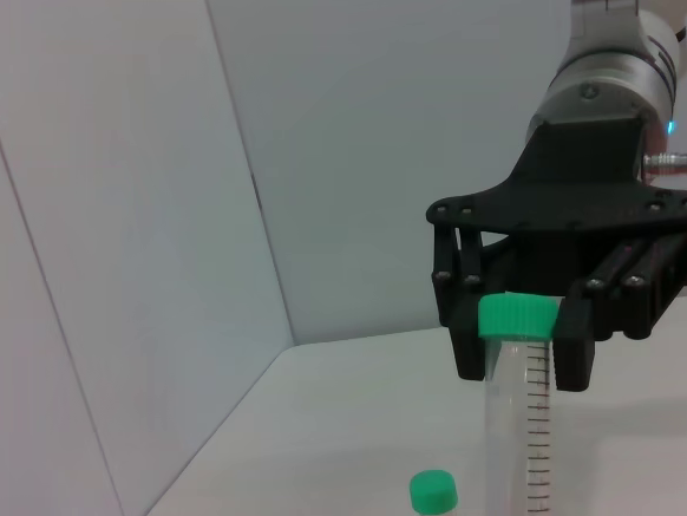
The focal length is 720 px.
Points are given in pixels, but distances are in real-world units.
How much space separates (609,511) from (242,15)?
0.63 meters

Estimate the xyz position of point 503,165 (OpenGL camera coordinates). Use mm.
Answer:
(179, 103, -807)

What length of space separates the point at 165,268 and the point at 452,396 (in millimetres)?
293

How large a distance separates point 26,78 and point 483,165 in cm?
48.2

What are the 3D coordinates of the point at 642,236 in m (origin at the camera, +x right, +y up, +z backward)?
(0.115, 0.008, -0.279)

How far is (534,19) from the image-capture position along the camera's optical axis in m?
0.76

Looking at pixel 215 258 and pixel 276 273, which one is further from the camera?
pixel 276 273

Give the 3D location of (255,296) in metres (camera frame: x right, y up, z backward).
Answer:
(-0.103, -0.046, -0.840)

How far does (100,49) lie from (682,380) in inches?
22.29

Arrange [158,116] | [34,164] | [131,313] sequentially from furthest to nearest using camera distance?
[158,116] > [131,313] > [34,164]

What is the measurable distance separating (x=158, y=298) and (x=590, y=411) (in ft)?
1.25

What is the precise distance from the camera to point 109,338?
57.1 centimetres

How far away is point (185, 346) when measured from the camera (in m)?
0.68

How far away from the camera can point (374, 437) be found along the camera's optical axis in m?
0.63

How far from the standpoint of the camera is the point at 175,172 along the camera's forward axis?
706mm

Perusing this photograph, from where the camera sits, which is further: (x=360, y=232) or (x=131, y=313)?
(x=360, y=232)

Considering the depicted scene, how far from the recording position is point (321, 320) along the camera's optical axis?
35.97 inches

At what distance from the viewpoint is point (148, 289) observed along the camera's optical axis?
24.89 inches

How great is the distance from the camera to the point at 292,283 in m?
0.91

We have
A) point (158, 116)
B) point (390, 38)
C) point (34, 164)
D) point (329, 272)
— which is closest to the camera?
point (34, 164)

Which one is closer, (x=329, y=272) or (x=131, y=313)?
(x=131, y=313)

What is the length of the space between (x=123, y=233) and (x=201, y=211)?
14.2 centimetres

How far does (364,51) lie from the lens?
803 millimetres
